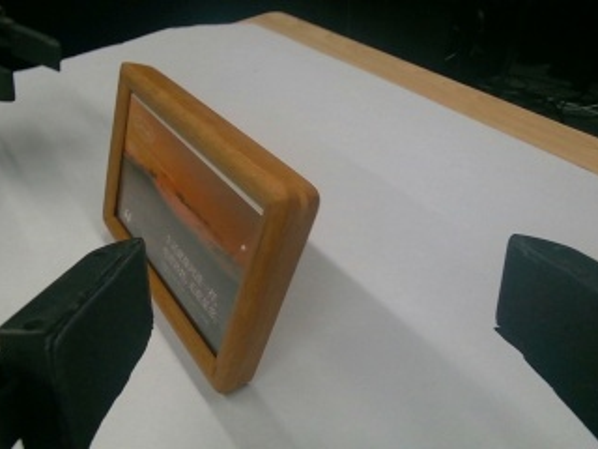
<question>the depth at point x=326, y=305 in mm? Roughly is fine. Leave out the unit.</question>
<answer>259</answer>
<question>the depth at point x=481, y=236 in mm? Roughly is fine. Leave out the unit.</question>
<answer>303</answer>
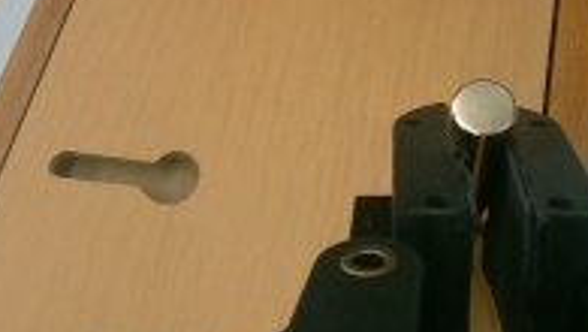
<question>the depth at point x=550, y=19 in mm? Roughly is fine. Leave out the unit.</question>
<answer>123</answer>
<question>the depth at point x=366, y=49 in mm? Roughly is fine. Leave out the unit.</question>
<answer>128</answer>
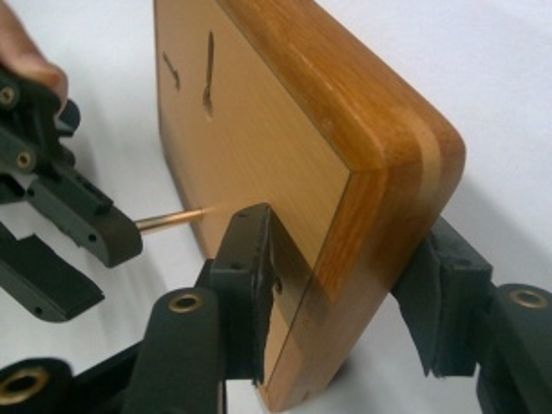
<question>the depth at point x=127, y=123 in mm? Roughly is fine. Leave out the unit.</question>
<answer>273</answer>
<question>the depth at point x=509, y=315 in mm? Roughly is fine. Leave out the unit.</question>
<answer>61</answer>
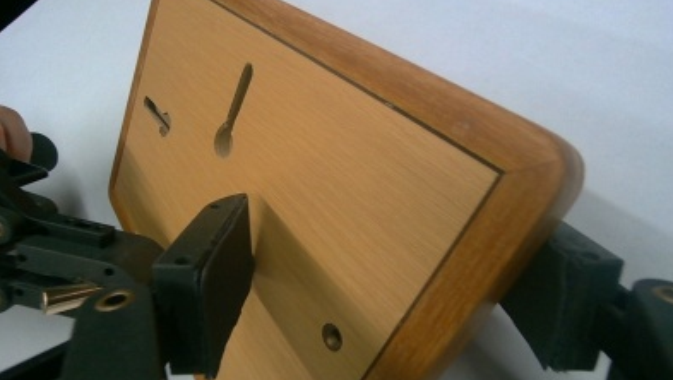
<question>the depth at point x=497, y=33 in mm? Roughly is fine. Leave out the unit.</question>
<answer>170</answer>
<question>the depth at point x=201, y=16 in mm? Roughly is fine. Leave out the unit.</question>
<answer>130</answer>
